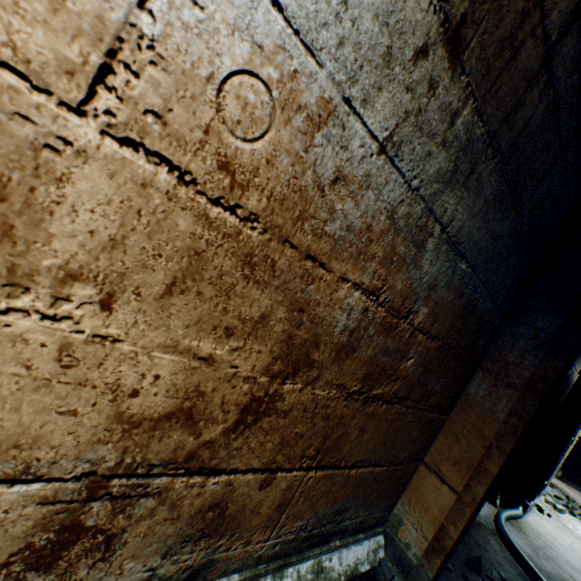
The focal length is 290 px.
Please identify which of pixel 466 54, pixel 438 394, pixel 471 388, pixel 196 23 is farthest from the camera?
pixel 471 388

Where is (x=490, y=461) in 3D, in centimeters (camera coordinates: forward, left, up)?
(148, -102, -87)

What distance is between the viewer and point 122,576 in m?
0.76

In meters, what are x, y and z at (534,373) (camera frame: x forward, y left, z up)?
(1.49, -1.25, -0.43)

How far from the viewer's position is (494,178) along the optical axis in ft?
3.56

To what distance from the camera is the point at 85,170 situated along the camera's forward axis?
0.44m

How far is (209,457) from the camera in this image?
78cm

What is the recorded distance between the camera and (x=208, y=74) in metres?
0.48

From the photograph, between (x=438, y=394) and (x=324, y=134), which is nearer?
(x=324, y=134)

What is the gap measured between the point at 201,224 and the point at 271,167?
0.19 meters

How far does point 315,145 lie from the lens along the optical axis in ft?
2.09

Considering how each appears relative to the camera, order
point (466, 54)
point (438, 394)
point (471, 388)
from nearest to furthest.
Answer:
1. point (466, 54)
2. point (438, 394)
3. point (471, 388)

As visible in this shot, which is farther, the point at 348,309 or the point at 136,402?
the point at 348,309

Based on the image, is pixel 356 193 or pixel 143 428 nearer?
pixel 143 428

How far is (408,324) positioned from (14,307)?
1.10 m

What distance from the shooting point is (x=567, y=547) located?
11.3 ft

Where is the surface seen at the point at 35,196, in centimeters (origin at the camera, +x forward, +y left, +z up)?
(42, 37, 14)

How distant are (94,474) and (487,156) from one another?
1.45 metres

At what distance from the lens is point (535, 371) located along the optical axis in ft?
4.89

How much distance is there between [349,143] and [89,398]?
0.77 meters

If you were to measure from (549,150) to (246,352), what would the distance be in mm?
1502

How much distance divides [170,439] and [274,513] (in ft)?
2.02

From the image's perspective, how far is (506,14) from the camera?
2.66 ft
